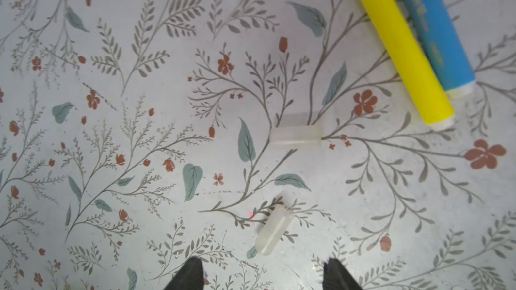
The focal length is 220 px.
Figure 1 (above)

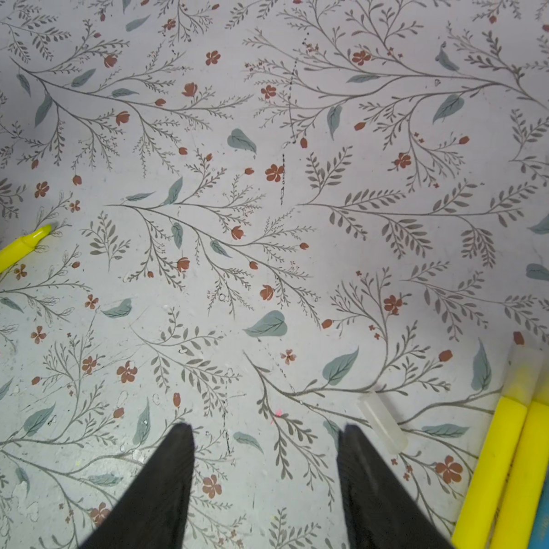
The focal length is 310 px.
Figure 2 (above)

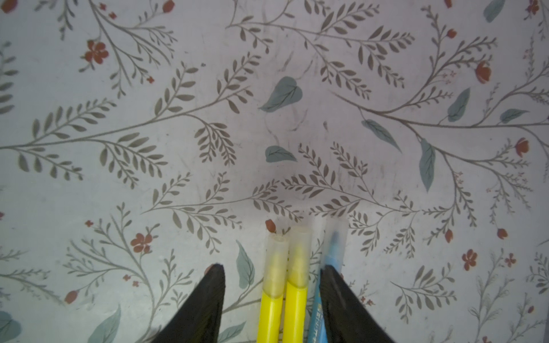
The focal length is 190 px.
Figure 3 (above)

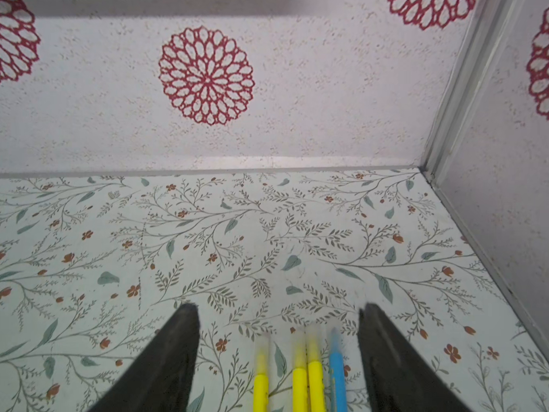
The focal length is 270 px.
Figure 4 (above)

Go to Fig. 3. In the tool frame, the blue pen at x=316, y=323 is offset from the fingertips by 3.2 cm right, 7.0 cm down and 1.6 cm forward.
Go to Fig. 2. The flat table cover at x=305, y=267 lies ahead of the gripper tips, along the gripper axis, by 16.4 cm.
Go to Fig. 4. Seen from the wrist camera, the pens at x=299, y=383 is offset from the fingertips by 1.9 cm right.
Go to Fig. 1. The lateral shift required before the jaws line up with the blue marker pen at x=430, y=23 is 9.4 cm right.
